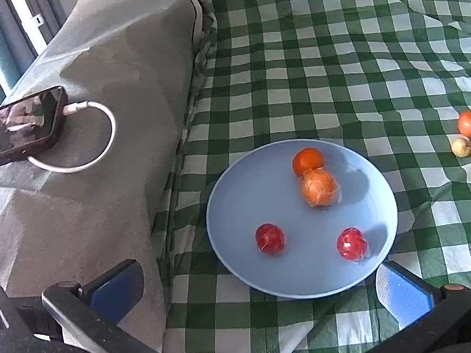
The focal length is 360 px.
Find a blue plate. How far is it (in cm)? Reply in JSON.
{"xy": [257, 191], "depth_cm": 39.5}
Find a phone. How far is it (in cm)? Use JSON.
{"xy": [22, 128], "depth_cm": 26.3}
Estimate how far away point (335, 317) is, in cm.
30.8
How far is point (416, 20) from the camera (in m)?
0.559
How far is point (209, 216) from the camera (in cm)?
36.0
